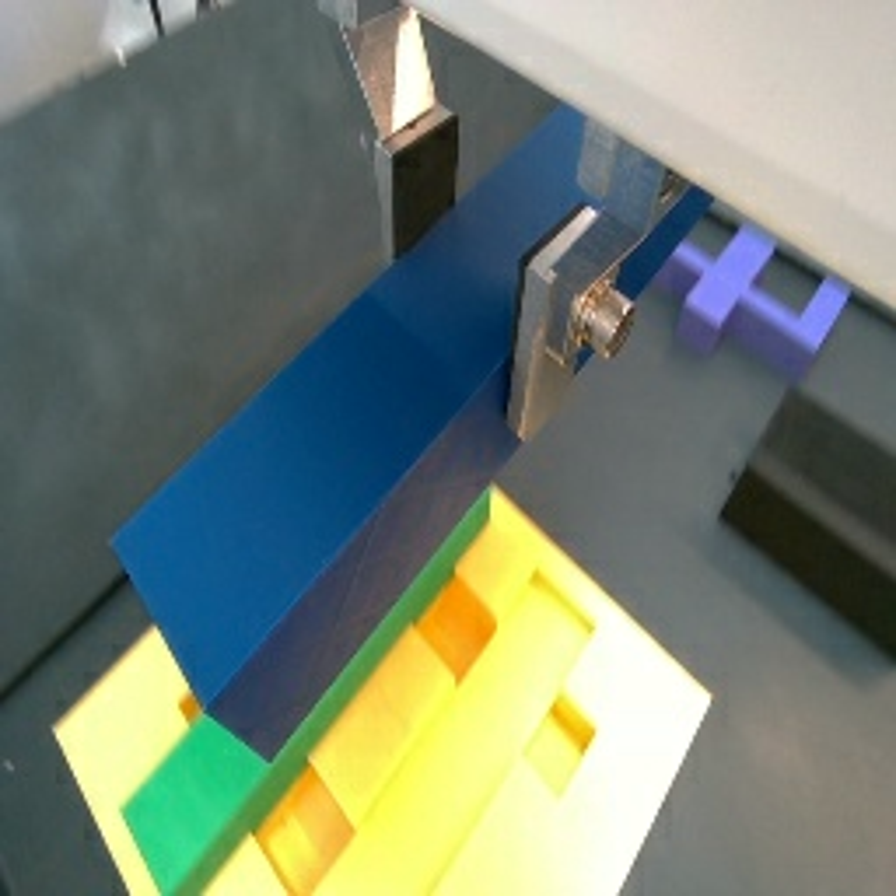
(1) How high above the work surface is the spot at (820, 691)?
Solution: 0.000 meters
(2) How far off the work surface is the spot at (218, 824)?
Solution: 0.080 meters
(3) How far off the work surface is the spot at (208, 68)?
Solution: 0.144 meters
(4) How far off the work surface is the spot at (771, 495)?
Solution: 0.041 meters
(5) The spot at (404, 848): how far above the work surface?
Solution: 0.048 meters
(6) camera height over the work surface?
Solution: 0.326 meters
